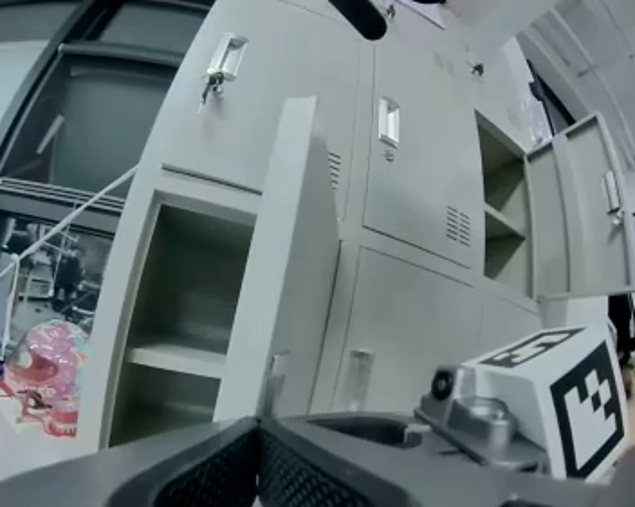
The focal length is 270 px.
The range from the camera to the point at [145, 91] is 1054 mm.
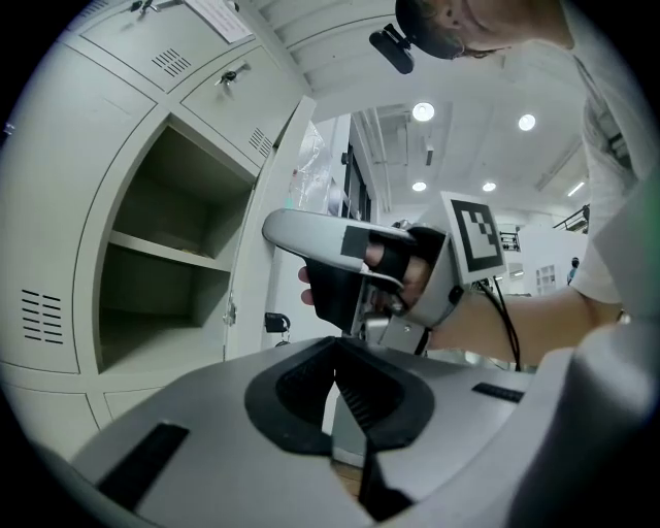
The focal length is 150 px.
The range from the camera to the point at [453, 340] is 114 mm.
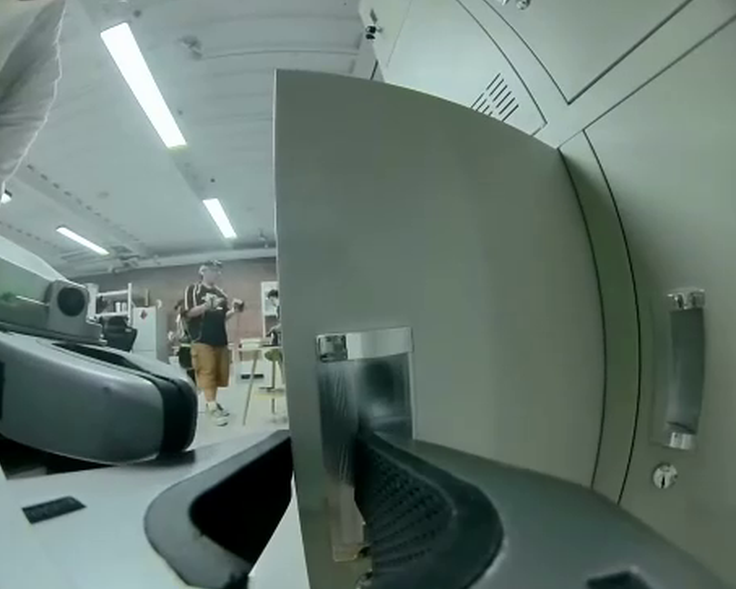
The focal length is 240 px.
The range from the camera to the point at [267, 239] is 4513 mm.
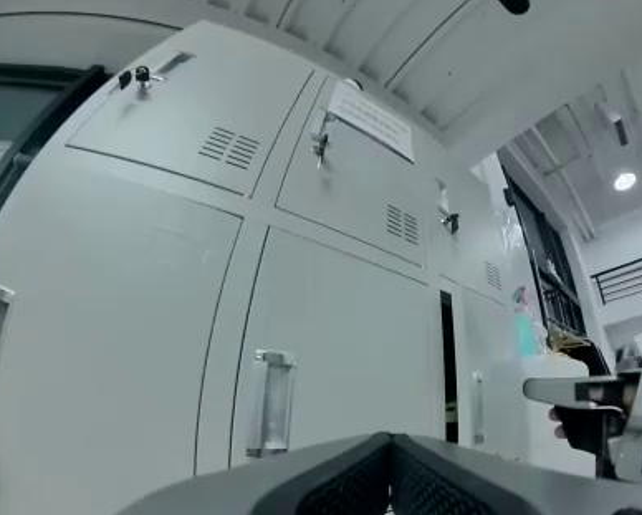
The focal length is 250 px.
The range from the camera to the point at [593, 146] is 2795 mm.
